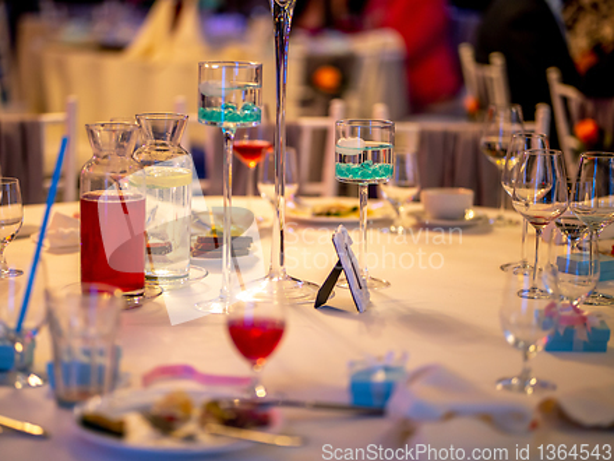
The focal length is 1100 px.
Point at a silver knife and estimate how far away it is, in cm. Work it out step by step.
Location: (307, 405)
Edge pixels: (218, 401), (385, 410)
Size in the image = sqrt((385 - 218)^2 + (410 - 401)^2) = 167 px
Real size ≈ 16.0 cm
Distance from the camera = focal length * real size / size in the image = 1100 * 16.0 / 167 = 105.4 cm
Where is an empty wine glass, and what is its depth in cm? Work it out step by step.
Location: (539, 199)
Edge pixels: (533, 298), (543, 148)
Size in the image = sqrt((543 - 533)^2 + (298 - 148)^2) = 150 px
Real size ≈ 18.9 cm
Distance from the camera = focal length * real size / size in the image = 1100 * 18.9 / 150 = 138.6 cm
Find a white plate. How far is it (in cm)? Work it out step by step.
Location: (152, 436)
Edge pixels: (74, 416), (278, 430)
Size in the image = sqrt((278 - 74)^2 + (430 - 416)^2) = 204 px
Real size ≈ 18.1 cm
Distance from the camera = focal length * real size / size in the image = 1100 * 18.1 / 204 = 97.6 cm
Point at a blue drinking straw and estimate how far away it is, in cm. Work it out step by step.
Location: (42, 232)
Edge pixels: (18, 331), (64, 136)
Size in the image = sqrt((64 - 18)^2 + (331 - 136)^2) = 200 px
Real size ≈ 20.9 cm
Distance from the camera = focal length * real size / size in the image = 1100 * 20.9 / 200 = 115.0 cm
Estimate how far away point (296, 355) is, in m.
1.192
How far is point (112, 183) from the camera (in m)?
1.329
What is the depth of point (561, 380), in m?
1.135
